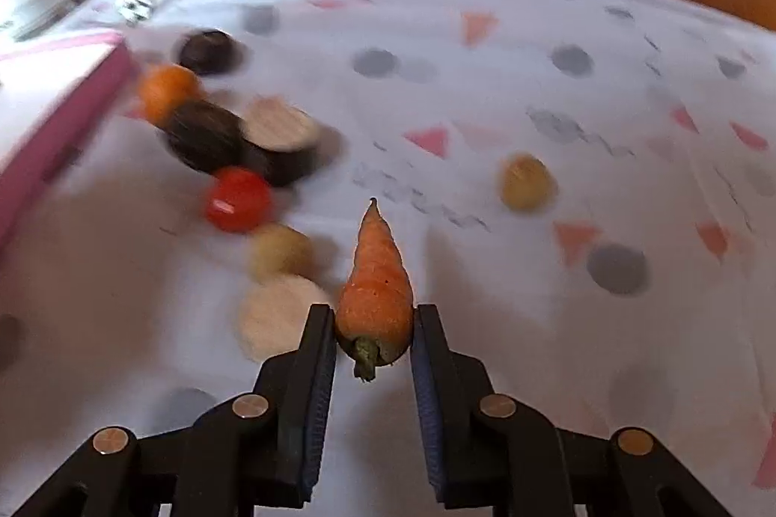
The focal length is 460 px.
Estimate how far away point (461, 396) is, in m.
0.082
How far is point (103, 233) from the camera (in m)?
0.197
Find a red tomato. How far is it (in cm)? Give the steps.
Pixel: (238, 200)
Edges: (210, 191), (271, 212)
Apparent size = √((271 - 210)² + (212 - 191)²) = 65 px
Physical size ≈ 2.9 cm
Distance = focal length · physical size / apparent size = 460 · 2.9 / 65 = 20.5 cm
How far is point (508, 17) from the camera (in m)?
0.296
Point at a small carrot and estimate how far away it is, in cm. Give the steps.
Pixel: (375, 315)
Edges: (343, 289), (412, 291)
Apparent size = √((412 - 343)² + (291 - 289)²) = 69 px
Physical size ≈ 1.8 cm
Distance = focal length · physical size / apparent size = 460 · 1.8 / 69 = 12.0 cm
